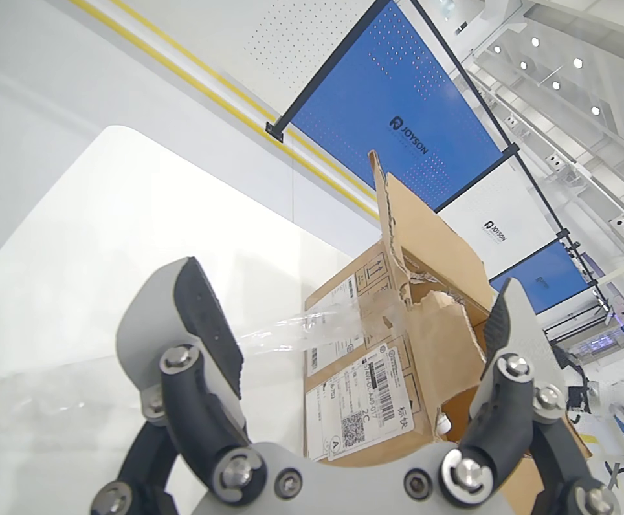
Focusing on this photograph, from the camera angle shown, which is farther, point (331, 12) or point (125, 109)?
point (331, 12)

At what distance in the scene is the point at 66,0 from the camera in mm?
1483

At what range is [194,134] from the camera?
158.4 centimetres

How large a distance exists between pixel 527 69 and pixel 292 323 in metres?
8.831

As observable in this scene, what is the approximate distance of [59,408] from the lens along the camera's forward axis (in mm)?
230

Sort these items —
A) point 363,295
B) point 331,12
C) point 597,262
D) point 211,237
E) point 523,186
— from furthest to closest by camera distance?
point 597,262, point 523,186, point 331,12, point 211,237, point 363,295

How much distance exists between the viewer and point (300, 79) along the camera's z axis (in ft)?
6.345

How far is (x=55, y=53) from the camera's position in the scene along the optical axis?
1278 millimetres

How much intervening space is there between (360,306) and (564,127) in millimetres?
8141

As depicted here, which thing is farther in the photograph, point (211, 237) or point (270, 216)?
point (270, 216)

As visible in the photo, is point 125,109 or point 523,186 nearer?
point 125,109

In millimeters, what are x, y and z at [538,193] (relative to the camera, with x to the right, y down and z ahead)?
(1991, -576, 2486)

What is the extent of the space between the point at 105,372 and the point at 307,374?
0.204m

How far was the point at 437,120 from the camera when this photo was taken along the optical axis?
2.092 metres

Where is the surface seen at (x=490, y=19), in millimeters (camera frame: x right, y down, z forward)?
(3599, -4911, 5823)

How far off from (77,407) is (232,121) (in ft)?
6.233

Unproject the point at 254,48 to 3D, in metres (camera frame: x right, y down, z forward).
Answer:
(-0.330, -1.200, 1.822)

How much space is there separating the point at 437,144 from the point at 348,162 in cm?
67.9

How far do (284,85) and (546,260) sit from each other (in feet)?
10.420

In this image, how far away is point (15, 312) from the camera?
249 millimetres

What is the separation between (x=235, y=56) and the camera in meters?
1.865

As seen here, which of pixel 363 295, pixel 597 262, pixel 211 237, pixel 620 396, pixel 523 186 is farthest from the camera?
pixel 597 262

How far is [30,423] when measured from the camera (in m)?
0.216
